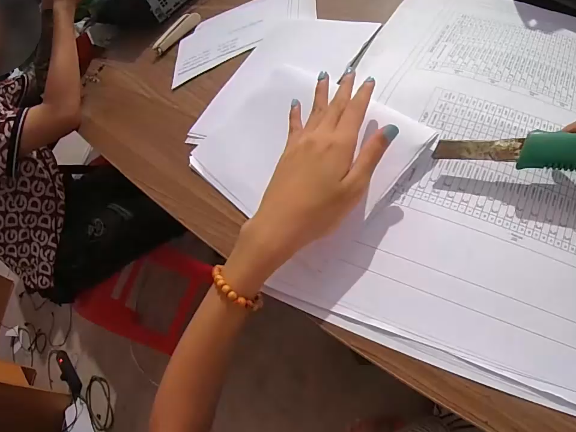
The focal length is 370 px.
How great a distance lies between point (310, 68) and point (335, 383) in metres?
0.838

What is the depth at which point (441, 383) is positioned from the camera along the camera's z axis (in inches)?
8.22

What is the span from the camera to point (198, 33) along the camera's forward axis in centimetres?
55.5

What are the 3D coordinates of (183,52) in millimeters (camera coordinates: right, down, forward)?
(-180, -259, 538)

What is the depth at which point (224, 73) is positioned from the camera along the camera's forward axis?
45.2cm

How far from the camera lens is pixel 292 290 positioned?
0.281 m

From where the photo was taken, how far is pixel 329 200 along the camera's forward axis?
9.60 inches

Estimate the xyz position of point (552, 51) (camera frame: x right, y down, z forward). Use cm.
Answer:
(25.6, -19.0, 29.0)

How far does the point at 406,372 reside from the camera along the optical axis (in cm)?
22.2

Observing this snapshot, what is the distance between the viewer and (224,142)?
1.245 ft

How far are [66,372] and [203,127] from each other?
1452 millimetres

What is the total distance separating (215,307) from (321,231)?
0.091 metres

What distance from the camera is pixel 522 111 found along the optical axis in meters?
0.271

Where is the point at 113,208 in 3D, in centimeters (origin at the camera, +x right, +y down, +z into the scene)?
(-41.5, -3.2, 80.3)

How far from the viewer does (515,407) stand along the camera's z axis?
0.181m

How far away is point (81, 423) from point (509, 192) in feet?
5.007
